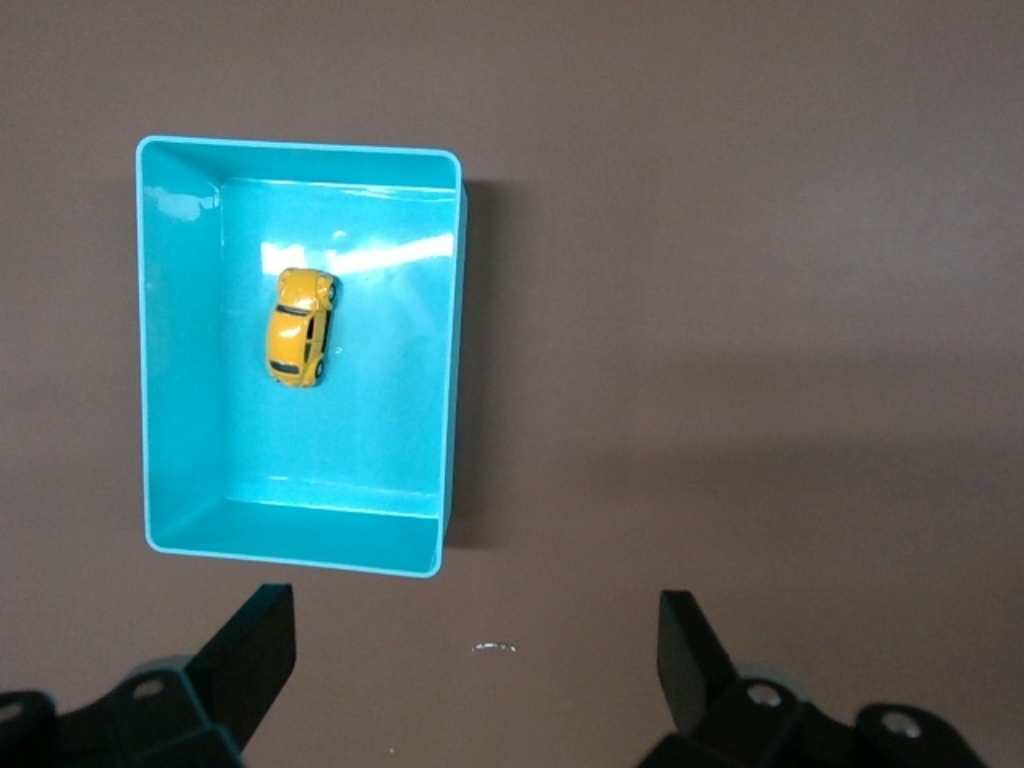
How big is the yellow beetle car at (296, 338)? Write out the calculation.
Real size: about 10.3 cm
Opposite edges: (289, 386), (307, 269)
Size in pixels = sqrt((307 - 289)^2 + (386 - 269)^2) = 118 px
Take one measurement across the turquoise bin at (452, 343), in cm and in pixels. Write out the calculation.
Real size: about 32.4 cm
Opposite edges: (282, 563), (303, 144)
Size in pixels = sqrt((303 - 282)^2 + (563 - 144)^2) = 420 px
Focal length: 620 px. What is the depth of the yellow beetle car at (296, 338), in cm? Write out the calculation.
Distance = focal length * real size / size in pixels = 620 * 10.3 / 118 = 54.1 cm
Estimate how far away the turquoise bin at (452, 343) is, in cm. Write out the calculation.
Distance = focal length * real size / size in pixels = 620 * 32.4 / 420 = 47.8 cm
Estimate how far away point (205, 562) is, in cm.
60.4
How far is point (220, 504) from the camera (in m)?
0.578
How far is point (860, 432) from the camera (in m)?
0.548
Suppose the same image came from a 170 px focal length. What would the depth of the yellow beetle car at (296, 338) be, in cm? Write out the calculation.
Distance = focal length * real size / size in pixels = 170 * 10.3 / 118 = 14.8 cm
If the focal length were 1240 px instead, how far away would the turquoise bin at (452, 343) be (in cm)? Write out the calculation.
Distance = focal length * real size / size in pixels = 1240 * 32.4 / 420 = 95.7 cm
